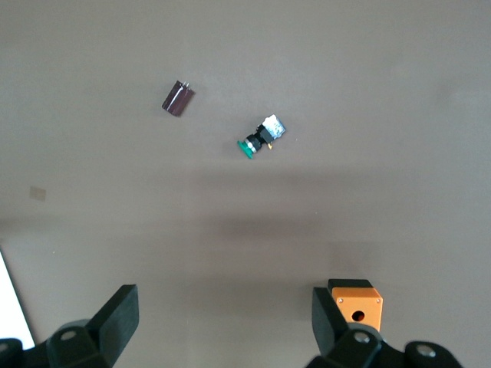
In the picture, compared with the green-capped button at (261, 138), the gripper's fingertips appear lower.
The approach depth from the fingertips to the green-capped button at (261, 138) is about 0.340m.
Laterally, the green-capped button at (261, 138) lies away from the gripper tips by 0.037m to the right.
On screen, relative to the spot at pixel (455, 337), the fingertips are higher.
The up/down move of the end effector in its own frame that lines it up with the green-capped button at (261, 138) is 0.098m up.
